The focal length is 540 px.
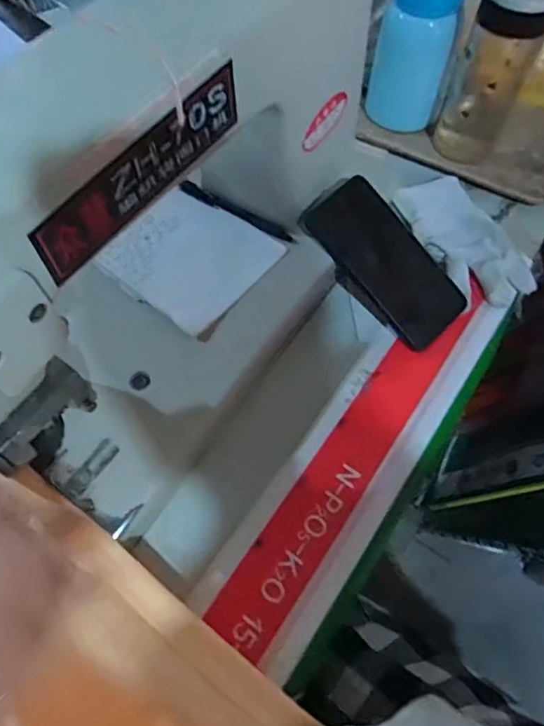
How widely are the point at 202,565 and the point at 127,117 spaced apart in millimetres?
332

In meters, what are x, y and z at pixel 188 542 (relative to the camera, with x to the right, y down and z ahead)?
(-0.069, 0.145, 0.438)

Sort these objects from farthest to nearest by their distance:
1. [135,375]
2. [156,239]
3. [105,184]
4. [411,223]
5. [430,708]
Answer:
[411,223]
[156,239]
[135,375]
[430,708]
[105,184]

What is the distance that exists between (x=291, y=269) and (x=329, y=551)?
0.247 m

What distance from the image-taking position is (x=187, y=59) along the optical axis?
11.41 inches

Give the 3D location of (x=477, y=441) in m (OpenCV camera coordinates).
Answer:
(0.399, 0.151, 1.103)

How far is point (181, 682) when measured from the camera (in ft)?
1.180

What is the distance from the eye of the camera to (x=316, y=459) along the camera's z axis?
48.0 centimetres

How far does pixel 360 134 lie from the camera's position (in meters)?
0.637

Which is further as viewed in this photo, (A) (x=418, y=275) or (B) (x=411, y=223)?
(B) (x=411, y=223)

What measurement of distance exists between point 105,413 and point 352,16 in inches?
15.19

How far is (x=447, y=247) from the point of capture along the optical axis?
1.849ft

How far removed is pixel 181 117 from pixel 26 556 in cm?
26.2

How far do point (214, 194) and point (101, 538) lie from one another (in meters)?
0.334

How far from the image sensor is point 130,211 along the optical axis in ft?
1.021

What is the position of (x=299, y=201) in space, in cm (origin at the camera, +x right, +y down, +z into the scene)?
(2.5, -15.6, 51.7)

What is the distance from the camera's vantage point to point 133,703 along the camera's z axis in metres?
0.342

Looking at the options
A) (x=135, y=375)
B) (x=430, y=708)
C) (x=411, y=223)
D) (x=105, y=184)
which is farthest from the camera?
(x=411, y=223)

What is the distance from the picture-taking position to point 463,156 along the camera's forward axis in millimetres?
616

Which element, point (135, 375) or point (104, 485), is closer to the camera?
point (104, 485)

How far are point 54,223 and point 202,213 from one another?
27.4 centimetres

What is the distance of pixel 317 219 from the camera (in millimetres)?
501

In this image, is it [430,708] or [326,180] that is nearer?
[430,708]
